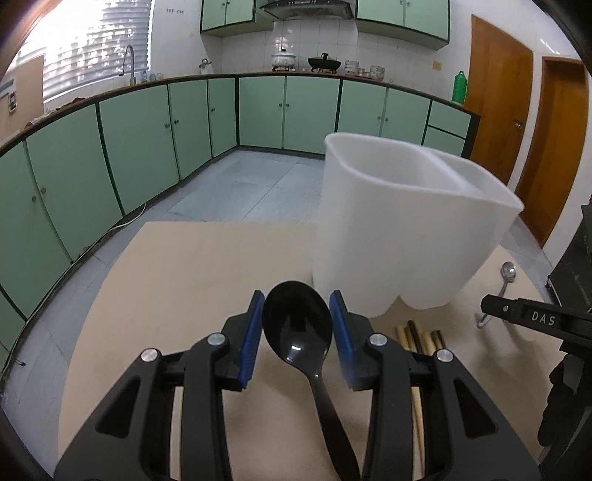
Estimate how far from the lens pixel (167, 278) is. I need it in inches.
7.5 in.
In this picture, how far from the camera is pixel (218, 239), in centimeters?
23.7 cm.
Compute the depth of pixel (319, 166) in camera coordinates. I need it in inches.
70.7 in.
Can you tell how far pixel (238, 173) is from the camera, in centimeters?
161.3 cm.
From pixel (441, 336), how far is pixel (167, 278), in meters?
0.253 m.
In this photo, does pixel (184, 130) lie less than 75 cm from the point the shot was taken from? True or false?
False.
